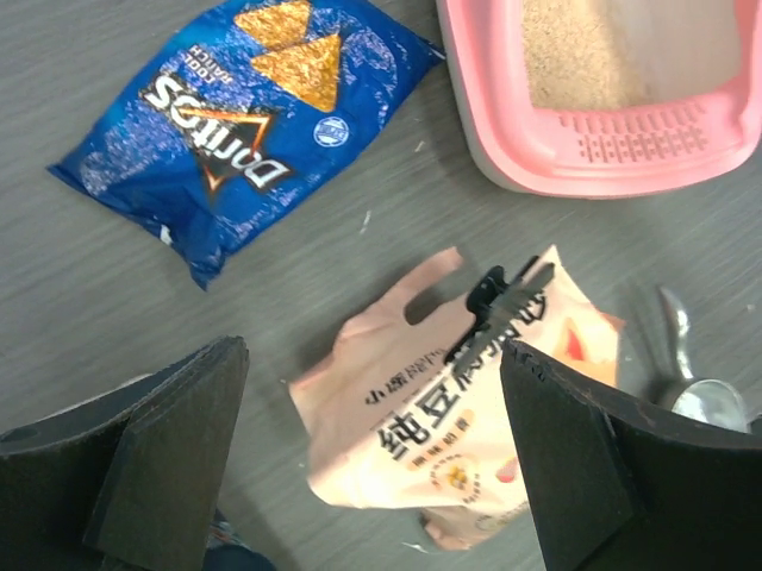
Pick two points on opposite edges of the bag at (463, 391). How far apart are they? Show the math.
Actual size ≈ 21.4 cm
Edges: (332, 504), (581, 292)
Size in pixels = √((581 − 332)² + (504 − 292)²) = 327 px
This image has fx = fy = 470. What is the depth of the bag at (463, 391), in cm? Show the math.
Depth = focal length × actual size / size in pixels = 470 × 21.4 / 327 = 30.8 cm
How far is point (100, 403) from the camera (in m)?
0.091
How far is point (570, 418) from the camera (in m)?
0.094
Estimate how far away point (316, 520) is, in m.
0.397
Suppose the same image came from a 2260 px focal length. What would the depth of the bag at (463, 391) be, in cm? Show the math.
Depth = focal length × actual size / size in pixels = 2260 × 21.4 / 327 = 147.9 cm
